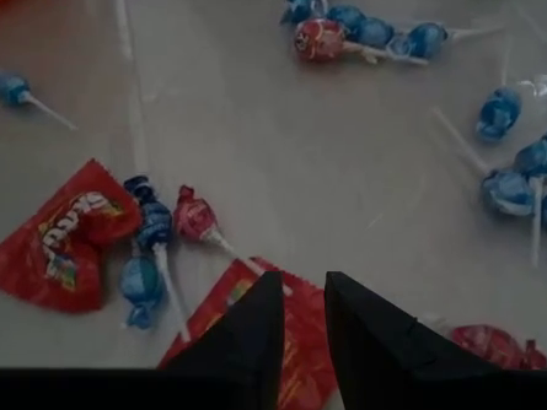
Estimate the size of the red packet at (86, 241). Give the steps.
Real size: about 7.3 cm
Edges: (22, 299), (133, 199)
Size in pixels = sqrt((133 - 22)^2 + (299 - 199)^2) = 149 px
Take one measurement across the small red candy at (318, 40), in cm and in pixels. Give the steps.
Real size: about 3.2 cm
Edges: (294, 40), (343, 40)
Size in pixels = 343 - 294 = 49 px
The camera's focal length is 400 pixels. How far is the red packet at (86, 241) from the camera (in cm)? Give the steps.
Distance from the camera = focal length * real size / size in pixels = 400 * 7.3 / 149 = 19.6 cm
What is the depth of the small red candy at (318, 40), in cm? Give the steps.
Distance from the camera = focal length * real size / size in pixels = 400 * 3.2 / 49 = 26.1 cm
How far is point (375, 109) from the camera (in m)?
0.247
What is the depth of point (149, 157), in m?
0.240
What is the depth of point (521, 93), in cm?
24.6
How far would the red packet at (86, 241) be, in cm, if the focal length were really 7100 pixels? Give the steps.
Distance from the camera = focal length * real size / size in pixels = 7100 * 7.3 / 149 = 347.9 cm
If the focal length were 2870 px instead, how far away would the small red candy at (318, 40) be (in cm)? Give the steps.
Distance from the camera = focal length * real size / size in pixels = 2870 * 3.2 / 49 = 187.4 cm
